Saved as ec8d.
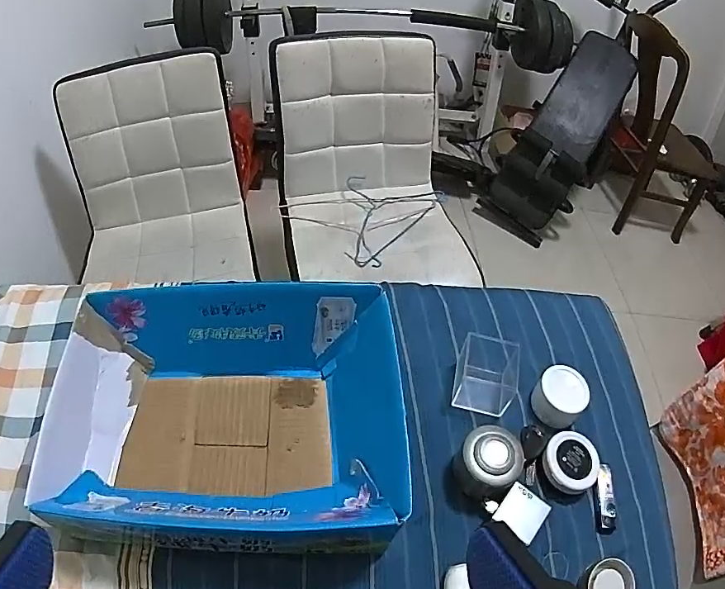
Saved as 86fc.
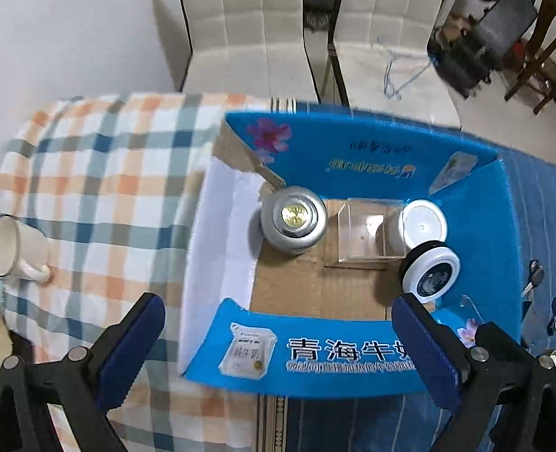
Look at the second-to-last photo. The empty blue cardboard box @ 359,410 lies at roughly 49.9 cm from the camera.
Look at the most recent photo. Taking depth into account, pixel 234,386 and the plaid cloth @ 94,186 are 33.4 cm apart.
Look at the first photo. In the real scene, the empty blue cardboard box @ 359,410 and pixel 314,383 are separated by 8.5 cm, point to point.
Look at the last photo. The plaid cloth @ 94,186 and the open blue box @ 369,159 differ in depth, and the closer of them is the open blue box.
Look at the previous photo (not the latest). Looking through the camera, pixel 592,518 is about 49.4 cm away.
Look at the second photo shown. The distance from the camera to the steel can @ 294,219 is 27.9 cm.
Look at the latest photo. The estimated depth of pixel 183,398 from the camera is 27.9 cm.
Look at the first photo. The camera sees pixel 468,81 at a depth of 217.4 cm.
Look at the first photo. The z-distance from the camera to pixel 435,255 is 117.4 cm.
